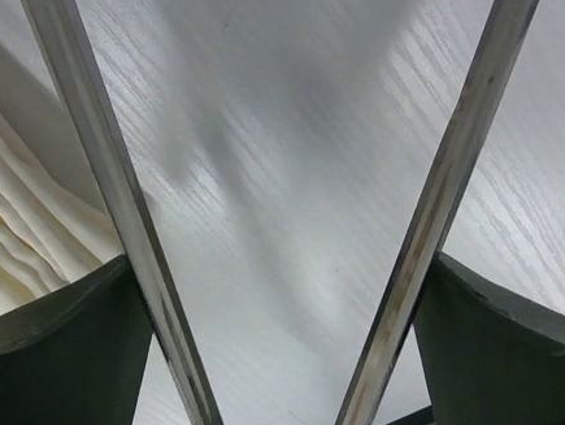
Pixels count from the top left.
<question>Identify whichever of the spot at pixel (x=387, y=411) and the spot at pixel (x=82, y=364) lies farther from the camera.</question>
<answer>That's the spot at pixel (x=387, y=411).</answer>
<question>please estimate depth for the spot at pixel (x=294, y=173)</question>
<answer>The spot at pixel (x=294, y=173) sits about 165 mm away.</answer>
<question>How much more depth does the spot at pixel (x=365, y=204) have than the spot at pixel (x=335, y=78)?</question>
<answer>25 mm, approximately.</answer>
